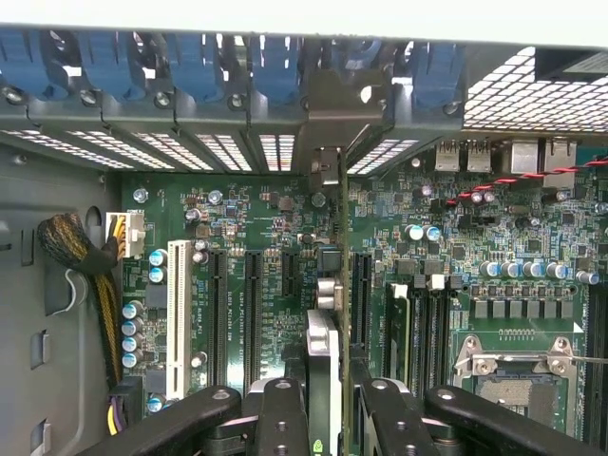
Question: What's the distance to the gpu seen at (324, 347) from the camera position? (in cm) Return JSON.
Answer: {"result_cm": 14.2}

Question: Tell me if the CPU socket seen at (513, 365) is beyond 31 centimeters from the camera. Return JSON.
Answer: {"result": false}

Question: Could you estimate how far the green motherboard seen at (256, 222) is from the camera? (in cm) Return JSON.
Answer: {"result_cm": 21.4}

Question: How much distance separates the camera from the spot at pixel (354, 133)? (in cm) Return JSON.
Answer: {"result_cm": 11.5}

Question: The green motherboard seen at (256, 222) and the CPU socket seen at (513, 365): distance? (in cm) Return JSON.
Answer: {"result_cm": 17.3}

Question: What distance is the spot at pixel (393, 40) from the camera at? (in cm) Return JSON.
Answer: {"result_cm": 6.7}

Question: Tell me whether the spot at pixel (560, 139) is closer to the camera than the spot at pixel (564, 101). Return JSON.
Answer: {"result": false}

